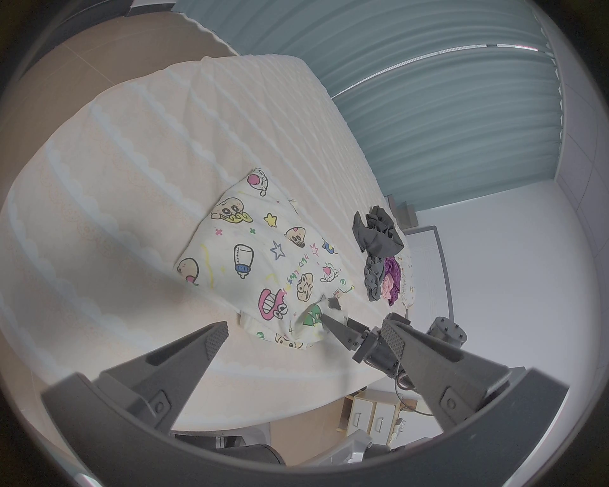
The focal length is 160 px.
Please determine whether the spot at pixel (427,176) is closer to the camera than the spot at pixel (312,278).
Nope.

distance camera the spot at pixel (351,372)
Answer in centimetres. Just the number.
39.5

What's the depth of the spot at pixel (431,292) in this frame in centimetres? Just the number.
130.9

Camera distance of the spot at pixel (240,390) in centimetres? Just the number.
16.3

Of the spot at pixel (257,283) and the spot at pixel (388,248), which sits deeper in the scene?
spot at pixel (388,248)

